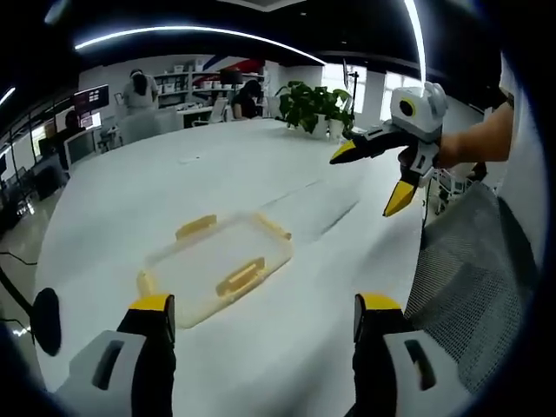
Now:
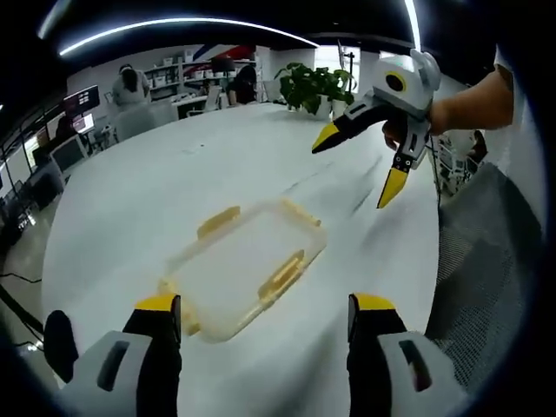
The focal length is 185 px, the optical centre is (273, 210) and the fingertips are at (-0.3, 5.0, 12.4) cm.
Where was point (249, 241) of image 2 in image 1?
[221, 247]
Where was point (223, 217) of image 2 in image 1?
[200, 224]
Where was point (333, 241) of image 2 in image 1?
[300, 253]
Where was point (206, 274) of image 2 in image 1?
[179, 271]
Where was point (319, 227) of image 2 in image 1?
[289, 239]
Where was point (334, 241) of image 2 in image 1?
[301, 253]
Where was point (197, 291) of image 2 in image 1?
[170, 285]
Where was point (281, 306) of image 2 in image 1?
[240, 306]
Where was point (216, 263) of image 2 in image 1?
[189, 263]
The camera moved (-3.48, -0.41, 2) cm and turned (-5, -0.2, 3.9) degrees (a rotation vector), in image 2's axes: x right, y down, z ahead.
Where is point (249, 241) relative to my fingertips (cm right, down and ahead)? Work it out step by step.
Same point in image 1: (221, 247)
Lens distortion: small
Without the rotation = (221, 247) rotated by (5, 0.2, -3.9) degrees = (224, 234)
Parallax in x = 224 - 249 = -25 px
Pixels from centre = 224 - 273 = -49 px
Depth = (focal length × move right - pixels from centre × move ahead) / parallax = (185 × (-3.48) - (-49) × 2) / (-25) = (-643.8 - (-98)) / (-25) = -545.8 / (-25) = 21.8 cm
Right of the camera ≈ -2.9 cm
Down from the camera ≈ 3.8 cm
Offset = (right, down, depth) - fingertips = (-2.9, 3.8, 21.8) - (-0.3, 5.0, 12.4) = (-2.6, -1.2, 9.4) cm
Between the fingers? no
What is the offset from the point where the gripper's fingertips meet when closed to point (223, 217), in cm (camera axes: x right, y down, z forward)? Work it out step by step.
Same point in image 1: (200, 224)
Lens distortion: too large to triangulate
Depth ≈ 20.9 cm
Right of the camera ≈ -5.8 cm
Down from the camera ≈ 0.8 cm
Offset = (right, down, depth) - fingertips = (-5.8, 0.8, 20.9) - (-0.3, 5.0, 12.4) = (-5.5, -4.2, 8.5) cm
Between the fingers? no
